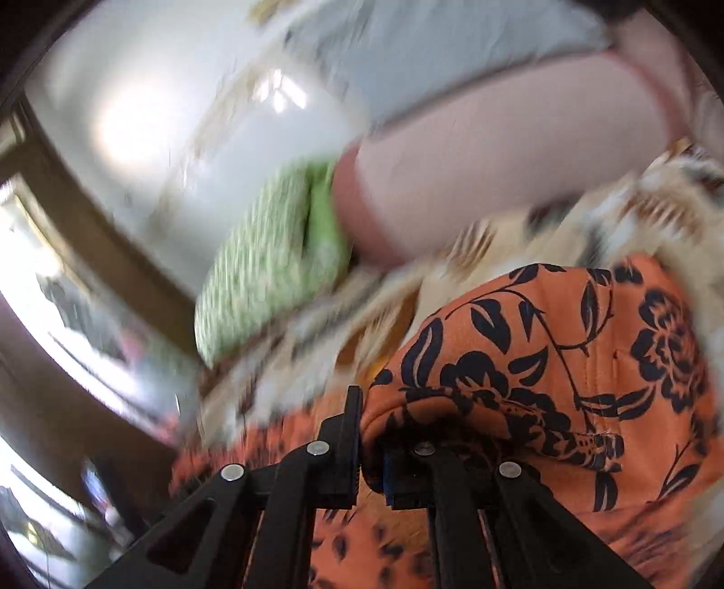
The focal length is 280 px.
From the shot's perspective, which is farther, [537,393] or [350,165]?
[350,165]

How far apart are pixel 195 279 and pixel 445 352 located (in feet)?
4.09

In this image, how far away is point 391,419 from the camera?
0.08 metres

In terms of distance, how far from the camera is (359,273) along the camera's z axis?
1.716 ft

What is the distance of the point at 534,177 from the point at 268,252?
46.0cm

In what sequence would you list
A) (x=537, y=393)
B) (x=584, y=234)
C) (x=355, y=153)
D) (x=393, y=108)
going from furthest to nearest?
(x=355, y=153), (x=393, y=108), (x=584, y=234), (x=537, y=393)

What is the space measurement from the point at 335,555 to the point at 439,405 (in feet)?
0.71

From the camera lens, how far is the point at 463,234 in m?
0.41

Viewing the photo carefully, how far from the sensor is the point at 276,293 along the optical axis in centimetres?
47.4

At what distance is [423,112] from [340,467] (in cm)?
53.6

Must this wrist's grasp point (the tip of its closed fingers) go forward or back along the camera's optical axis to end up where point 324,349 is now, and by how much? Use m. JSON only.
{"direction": "forward", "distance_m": 0.303}

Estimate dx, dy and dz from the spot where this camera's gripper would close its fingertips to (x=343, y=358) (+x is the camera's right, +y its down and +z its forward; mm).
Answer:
(-36, 19, 262)

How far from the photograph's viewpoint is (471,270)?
34.4 cm

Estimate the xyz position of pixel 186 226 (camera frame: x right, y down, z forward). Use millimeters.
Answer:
(-698, -356, 864)

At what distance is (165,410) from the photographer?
801mm

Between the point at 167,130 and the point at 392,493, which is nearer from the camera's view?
the point at 392,493

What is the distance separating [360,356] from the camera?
1.229 ft

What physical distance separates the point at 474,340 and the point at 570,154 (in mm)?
411

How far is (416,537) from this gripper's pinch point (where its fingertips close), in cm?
14.2

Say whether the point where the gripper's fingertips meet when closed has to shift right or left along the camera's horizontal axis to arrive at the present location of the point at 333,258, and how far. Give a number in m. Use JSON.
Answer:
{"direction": "left", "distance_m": 0.059}

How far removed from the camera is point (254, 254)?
487mm

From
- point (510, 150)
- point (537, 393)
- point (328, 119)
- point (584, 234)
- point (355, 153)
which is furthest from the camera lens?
point (328, 119)

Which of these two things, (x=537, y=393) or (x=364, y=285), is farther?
(x=364, y=285)

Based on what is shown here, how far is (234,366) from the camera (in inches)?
20.64

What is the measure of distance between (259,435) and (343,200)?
0.43 m

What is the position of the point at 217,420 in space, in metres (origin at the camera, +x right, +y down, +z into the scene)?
(-0.316, 0.214, 0.499)

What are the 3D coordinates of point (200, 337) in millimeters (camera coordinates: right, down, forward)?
(-424, 46, 613)
